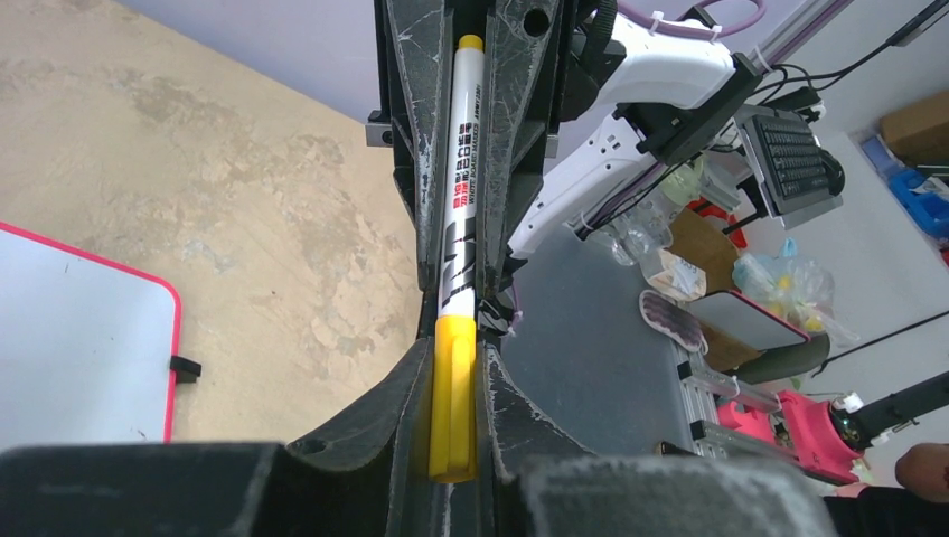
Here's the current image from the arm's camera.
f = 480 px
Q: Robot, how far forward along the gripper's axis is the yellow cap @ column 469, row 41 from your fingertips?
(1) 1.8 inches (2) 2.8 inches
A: (2) 2.8 inches
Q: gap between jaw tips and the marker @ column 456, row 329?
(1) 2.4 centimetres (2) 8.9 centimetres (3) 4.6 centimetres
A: (1) 2.4 centimetres
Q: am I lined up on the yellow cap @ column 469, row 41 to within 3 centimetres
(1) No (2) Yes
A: (1) No
